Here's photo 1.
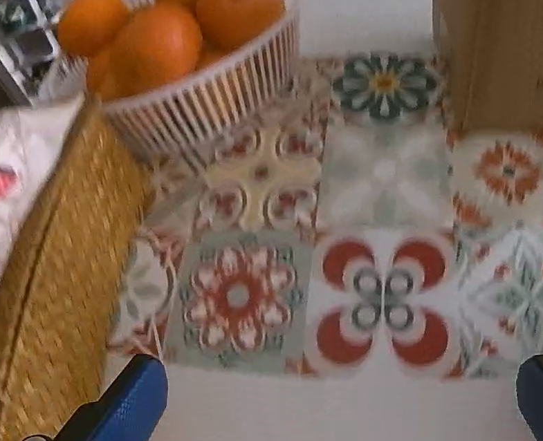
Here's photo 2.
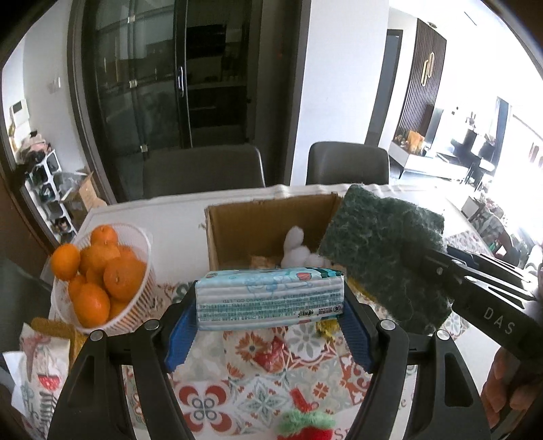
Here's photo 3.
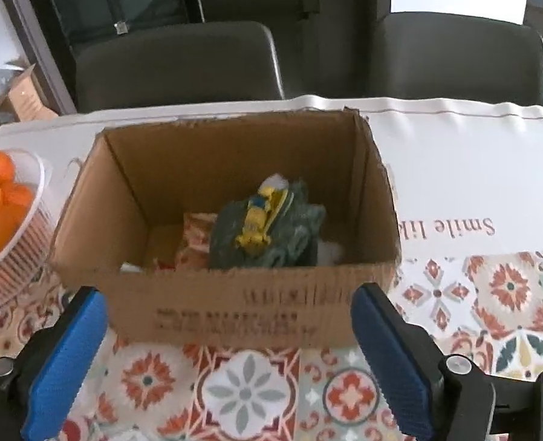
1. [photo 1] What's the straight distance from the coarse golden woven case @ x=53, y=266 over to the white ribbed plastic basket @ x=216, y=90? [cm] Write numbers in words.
seventeen centimetres
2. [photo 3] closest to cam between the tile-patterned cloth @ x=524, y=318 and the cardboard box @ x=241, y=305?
the cardboard box
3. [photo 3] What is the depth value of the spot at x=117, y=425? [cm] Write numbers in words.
twenty-nine centimetres
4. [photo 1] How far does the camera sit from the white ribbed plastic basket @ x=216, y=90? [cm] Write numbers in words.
thirty-one centimetres
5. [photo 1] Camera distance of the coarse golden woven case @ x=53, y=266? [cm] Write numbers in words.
twenty-three centimetres
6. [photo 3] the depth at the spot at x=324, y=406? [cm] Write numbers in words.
thirty centimetres
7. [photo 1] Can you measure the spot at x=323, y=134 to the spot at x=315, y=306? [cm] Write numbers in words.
fourteen centimetres
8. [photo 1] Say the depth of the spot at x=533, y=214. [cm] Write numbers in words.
twenty-five centimetres
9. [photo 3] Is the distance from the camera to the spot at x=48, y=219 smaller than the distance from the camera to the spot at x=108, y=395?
no
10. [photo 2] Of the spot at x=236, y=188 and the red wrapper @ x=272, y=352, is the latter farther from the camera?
no
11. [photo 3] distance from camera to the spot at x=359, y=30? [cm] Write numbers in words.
one hundred forty-seven centimetres
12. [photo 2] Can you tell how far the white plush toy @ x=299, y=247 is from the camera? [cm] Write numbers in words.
thirty-eight centimetres
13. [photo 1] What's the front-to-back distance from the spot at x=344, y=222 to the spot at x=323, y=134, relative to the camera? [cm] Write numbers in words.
five centimetres
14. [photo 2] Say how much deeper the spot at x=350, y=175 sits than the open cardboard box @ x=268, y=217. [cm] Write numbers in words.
thirty-five centimetres
